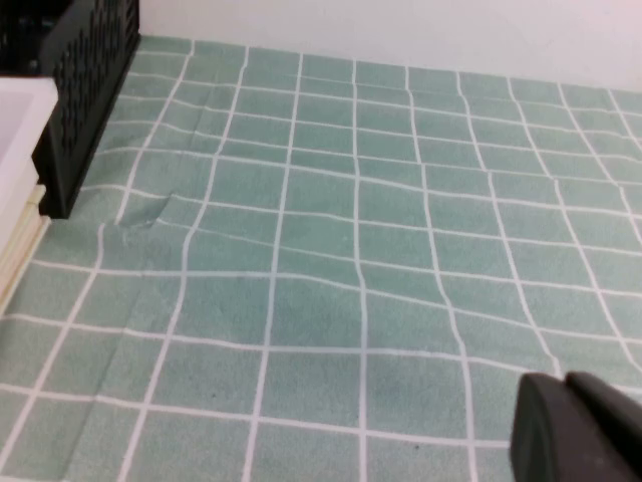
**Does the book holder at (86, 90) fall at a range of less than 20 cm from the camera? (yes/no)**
no

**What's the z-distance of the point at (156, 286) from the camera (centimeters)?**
Its depth is about 27.7 cm.

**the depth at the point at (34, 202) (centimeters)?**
The point at (34, 202) sits about 26.5 cm away.

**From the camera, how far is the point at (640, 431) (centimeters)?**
Its depth is about 8.8 cm.

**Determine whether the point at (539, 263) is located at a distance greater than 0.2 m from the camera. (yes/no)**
yes

